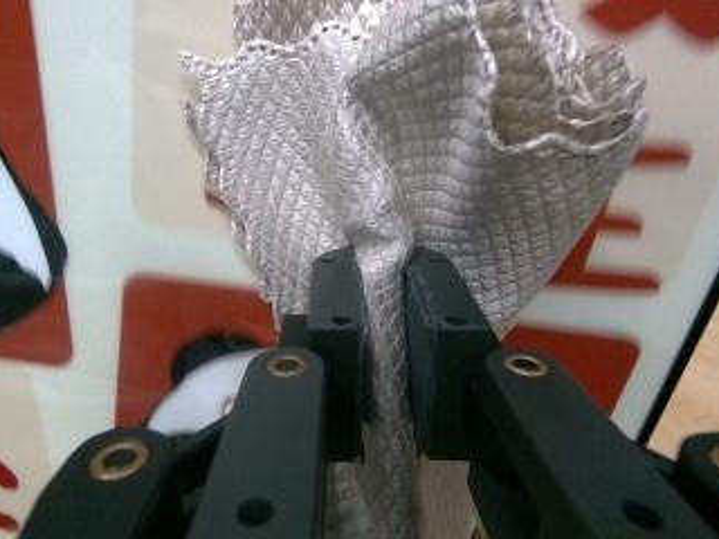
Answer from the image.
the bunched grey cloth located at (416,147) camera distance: 10.3 cm
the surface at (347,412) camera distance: 7.8 cm
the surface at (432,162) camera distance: 10.2 cm
